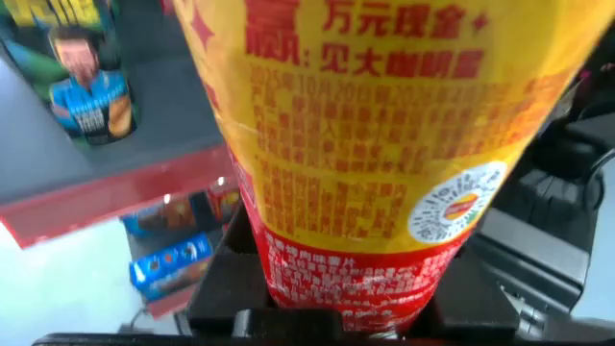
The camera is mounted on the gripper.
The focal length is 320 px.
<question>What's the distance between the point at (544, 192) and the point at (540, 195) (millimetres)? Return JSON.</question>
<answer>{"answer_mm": 9}</answer>
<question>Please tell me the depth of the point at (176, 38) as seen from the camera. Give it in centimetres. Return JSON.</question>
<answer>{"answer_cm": 38.8}</answer>
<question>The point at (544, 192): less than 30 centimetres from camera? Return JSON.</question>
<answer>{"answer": false}</answer>
